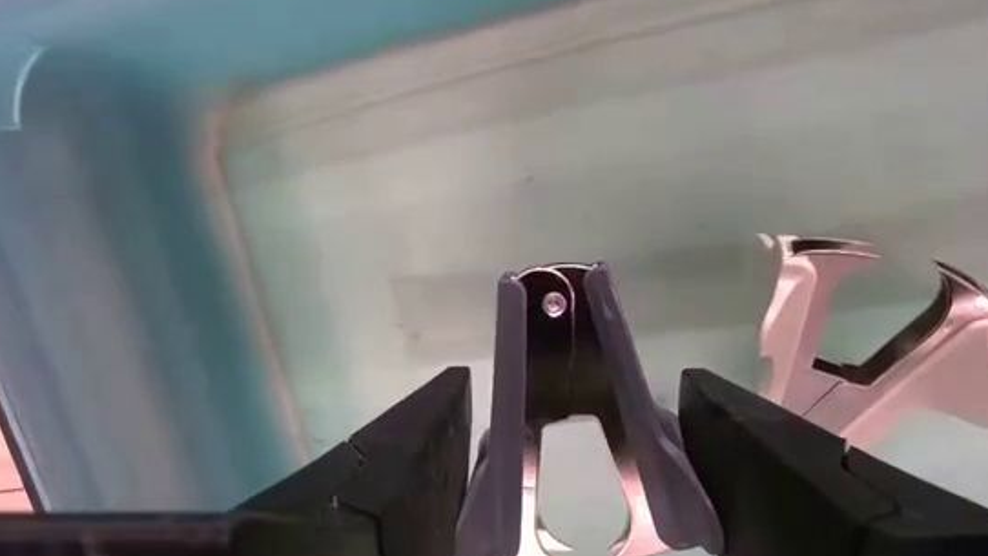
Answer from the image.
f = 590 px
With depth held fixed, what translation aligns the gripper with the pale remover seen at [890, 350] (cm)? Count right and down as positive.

(6.7, -0.4)

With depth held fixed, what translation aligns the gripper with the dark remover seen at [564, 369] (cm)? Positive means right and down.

(-0.3, -0.7)

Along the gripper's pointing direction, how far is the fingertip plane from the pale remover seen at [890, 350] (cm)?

1.7

